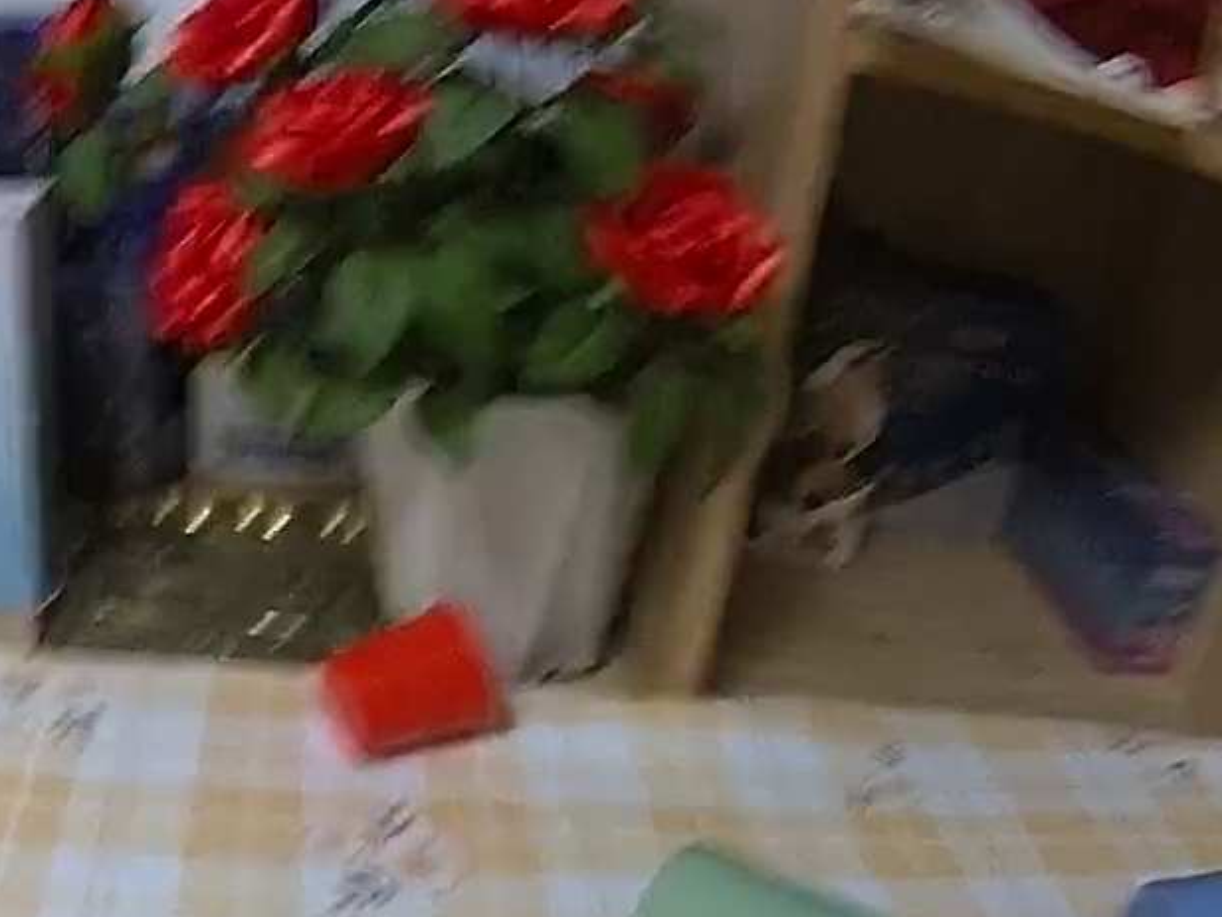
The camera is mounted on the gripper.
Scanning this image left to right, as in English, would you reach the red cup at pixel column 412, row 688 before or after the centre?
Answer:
Before.
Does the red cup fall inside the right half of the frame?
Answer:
No.
